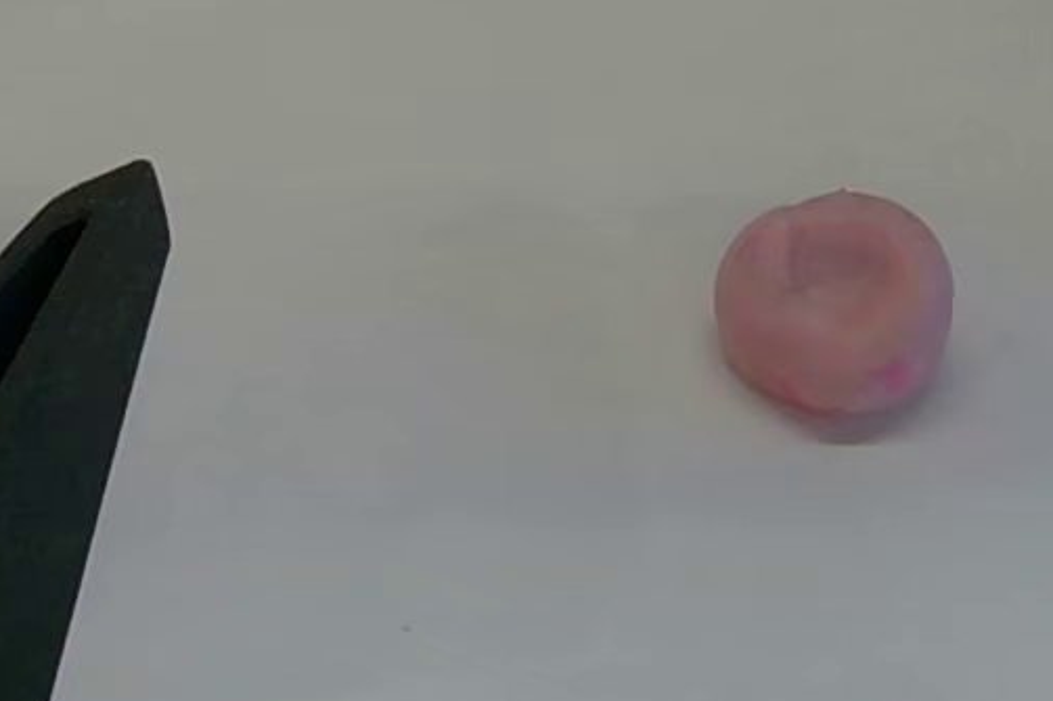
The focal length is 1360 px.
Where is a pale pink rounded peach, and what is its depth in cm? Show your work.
Pixel: (834, 270)
Opposite edges: (714, 304), (951, 304)
Apparent size = 951 - 714 = 237 px
Real size ≈ 5.8 cm
Depth = focal length × real size / apparent size = 1360 × 5.8 / 237 = 33.3 cm
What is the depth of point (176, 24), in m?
0.52
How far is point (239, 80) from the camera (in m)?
0.48
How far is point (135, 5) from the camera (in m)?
0.54
